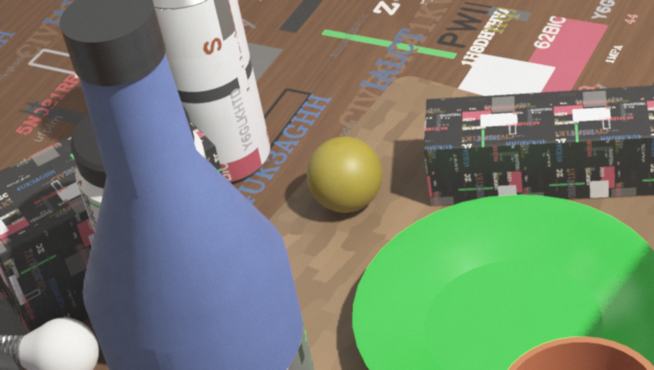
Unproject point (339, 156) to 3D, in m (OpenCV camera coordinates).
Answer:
(0.007, -0.016, 0.774)

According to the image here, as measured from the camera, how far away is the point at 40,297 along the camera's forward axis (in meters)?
0.740

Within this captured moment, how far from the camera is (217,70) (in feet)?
2.551

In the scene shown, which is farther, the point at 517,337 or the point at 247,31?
the point at 247,31

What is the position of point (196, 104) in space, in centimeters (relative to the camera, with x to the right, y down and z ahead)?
(-7.4, -4.5, 79.1)

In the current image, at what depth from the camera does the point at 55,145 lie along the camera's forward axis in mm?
772

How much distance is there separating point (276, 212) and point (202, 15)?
4.97 inches

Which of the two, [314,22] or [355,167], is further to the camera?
[314,22]

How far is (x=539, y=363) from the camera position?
1.962 feet

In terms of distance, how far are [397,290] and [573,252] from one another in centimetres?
9.5

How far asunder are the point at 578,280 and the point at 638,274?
0.033 metres

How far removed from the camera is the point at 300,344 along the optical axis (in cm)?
52.7

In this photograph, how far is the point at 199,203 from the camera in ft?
1.557

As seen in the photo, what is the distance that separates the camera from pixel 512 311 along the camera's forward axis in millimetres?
721

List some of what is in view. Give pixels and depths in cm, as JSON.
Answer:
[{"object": "ball", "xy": [344, 174], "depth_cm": 77.1}]

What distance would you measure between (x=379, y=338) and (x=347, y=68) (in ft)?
0.821

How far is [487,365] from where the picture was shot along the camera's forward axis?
696 mm

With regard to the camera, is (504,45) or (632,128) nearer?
(632,128)
